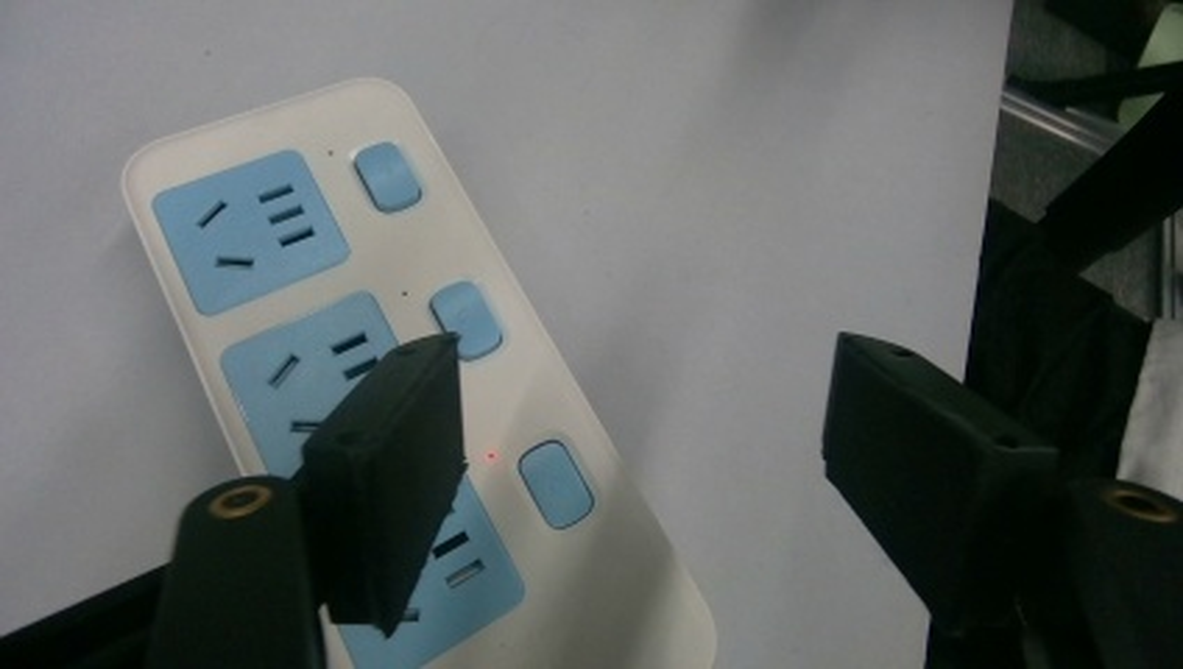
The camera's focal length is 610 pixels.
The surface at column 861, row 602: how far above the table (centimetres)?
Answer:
Its height is 0.0 centimetres.
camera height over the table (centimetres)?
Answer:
It's 16.3 centimetres up.
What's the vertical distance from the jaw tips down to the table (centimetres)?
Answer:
The tips are 5.7 centimetres up.
